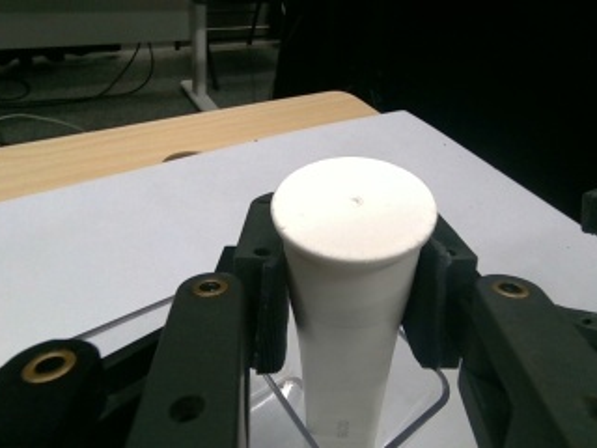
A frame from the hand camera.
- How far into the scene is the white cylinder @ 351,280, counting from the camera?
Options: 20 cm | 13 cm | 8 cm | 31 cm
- 8 cm
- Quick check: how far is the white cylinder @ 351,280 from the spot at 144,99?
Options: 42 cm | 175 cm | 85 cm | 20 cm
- 175 cm
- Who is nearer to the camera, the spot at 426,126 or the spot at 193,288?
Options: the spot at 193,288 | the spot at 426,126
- the spot at 193,288
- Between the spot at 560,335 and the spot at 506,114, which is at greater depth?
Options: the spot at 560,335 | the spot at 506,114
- the spot at 506,114
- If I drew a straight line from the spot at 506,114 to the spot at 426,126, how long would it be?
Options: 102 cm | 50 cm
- 50 cm
